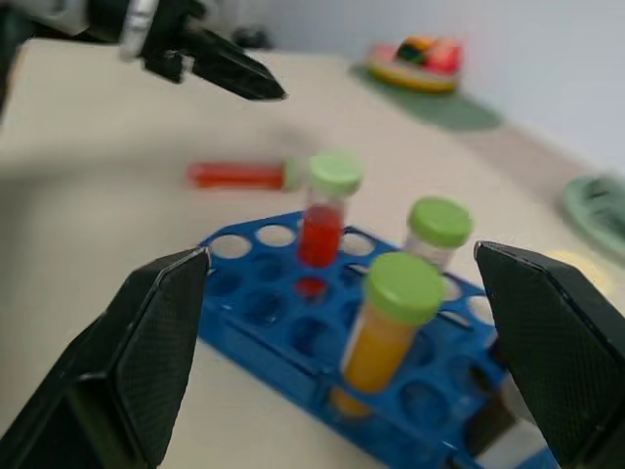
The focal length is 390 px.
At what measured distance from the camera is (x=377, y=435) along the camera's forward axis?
0.202m

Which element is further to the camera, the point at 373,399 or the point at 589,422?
the point at 373,399

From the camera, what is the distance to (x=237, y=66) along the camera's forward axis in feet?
0.966

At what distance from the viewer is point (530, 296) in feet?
0.253

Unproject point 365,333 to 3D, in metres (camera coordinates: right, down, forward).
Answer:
(0.026, 0.044, 0.170)

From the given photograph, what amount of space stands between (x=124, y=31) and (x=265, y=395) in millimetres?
254

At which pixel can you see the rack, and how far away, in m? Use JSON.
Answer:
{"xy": [322, 322], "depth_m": 0.224}

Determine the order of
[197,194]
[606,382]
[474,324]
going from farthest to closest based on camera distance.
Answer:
1. [197,194]
2. [474,324]
3. [606,382]

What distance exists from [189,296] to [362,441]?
0.170 metres

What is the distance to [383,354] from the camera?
17.1cm

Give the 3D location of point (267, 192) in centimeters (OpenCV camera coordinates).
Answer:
(-4.3, -4.4, 40.9)

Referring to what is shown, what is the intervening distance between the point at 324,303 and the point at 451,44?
716mm

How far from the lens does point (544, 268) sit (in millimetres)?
74

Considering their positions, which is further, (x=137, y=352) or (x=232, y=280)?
(x=232, y=280)

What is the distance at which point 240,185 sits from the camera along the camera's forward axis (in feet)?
1.307

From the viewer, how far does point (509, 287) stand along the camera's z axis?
0.086 metres

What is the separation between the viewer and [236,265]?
0.247 m
